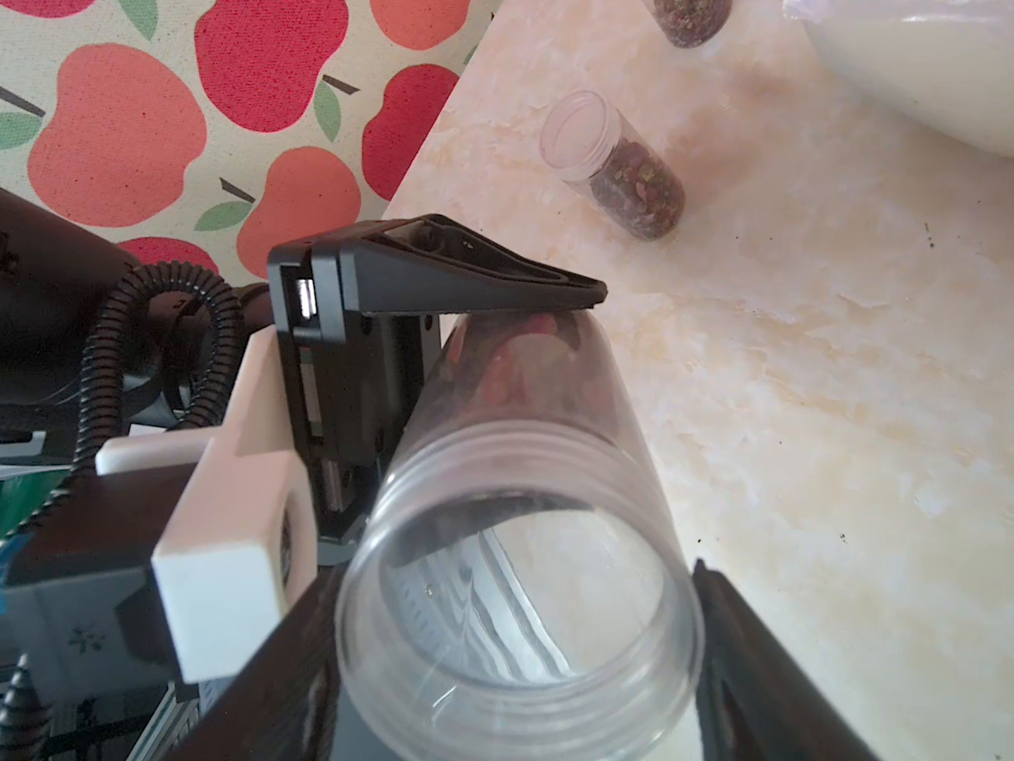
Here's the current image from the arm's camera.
how long the small short jar at column 600, row 155 in real life
Reply in plain English. Answer: My estimate is 12.7 cm.
please estimate depth for the small short jar at column 600, row 155
Reply in plain English. Answer: It's about 32.3 cm away.
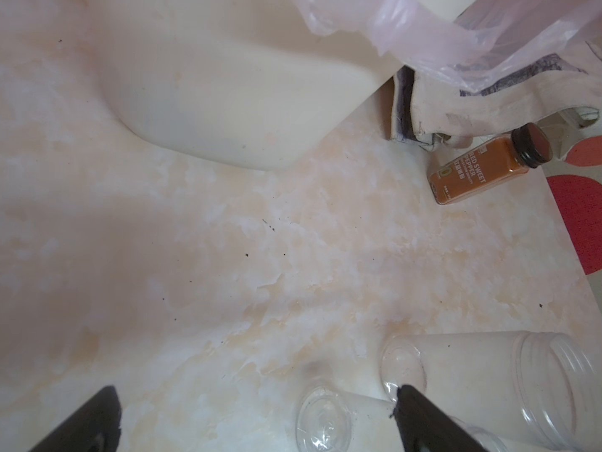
please estimate depth for the amber jar
Reply in plain English. Answer: It's about 28.7 cm away.
